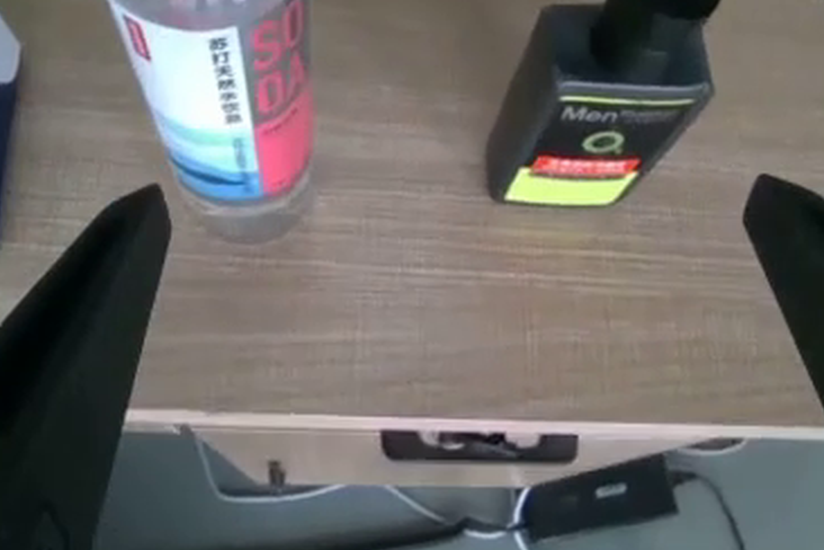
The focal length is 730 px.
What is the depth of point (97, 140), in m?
0.338
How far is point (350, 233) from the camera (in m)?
0.335
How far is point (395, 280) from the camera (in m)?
0.328
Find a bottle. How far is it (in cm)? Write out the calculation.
Pixel: (611, 89)
Endpoints: (528, 46), (694, 117)
Size in the image = √((694 − 528)² + (117 − 46)²) = 181 px
Physical size ≈ 6.8 cm
Distance from the camera = focal length × physical size ÷ size in the image = 730 × 6.8 ÷ 181 = 27.4 cm
